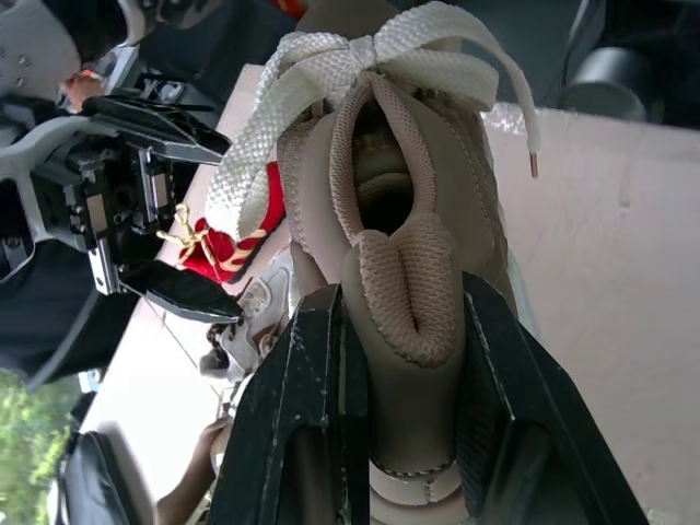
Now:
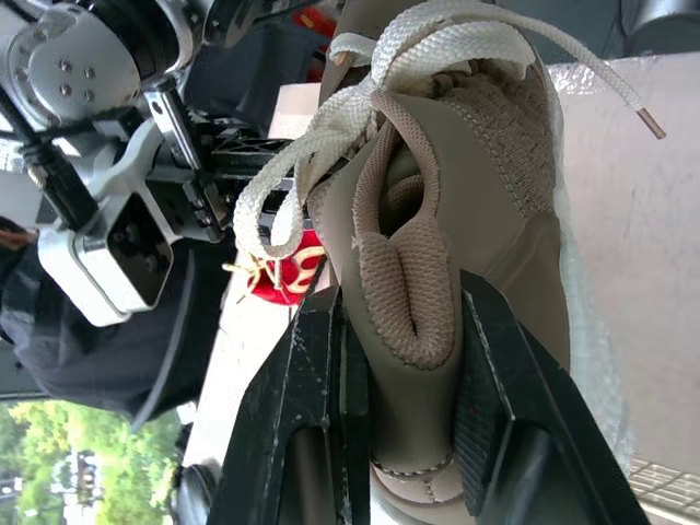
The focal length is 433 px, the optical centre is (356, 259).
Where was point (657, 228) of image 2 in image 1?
[556, 260]
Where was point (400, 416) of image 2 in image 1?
on the gripper
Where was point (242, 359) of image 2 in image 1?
[160, 331]
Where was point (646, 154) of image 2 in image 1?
[557, 196]
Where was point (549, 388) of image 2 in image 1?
on the gripper
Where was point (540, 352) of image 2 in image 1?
on the gripper
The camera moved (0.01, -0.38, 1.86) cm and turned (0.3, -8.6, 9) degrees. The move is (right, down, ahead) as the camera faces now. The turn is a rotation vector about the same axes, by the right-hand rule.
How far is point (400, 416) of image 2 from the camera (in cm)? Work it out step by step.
In image 1: it moves with the camera, so can't triangulate
Depth ≈ 6.9 cm
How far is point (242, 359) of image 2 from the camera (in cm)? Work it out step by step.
In image 1: (160, 331)
Lens distortion: small
With the camera's turn undone = (160, 331) rotated by (-0.3, 8.6, -9) degrees = (246, 353)
Parallax in y = 353 - 359 = -6 px, too small to triangulate
Depth ≈ 60.0 cm
